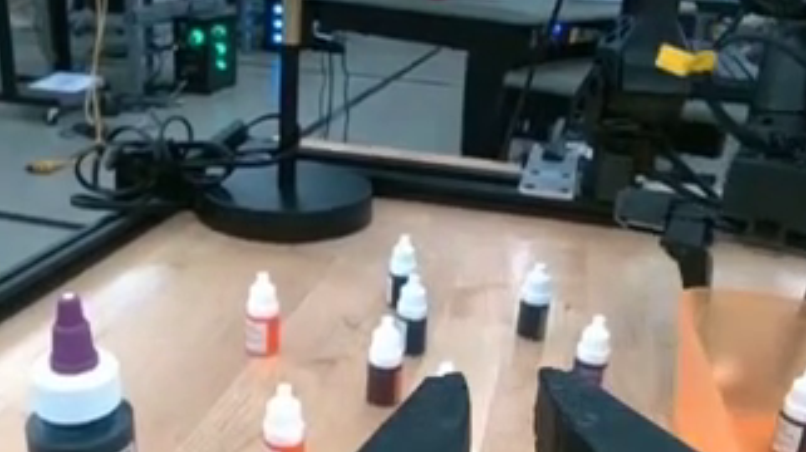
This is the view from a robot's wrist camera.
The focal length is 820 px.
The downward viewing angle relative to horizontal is 20°.
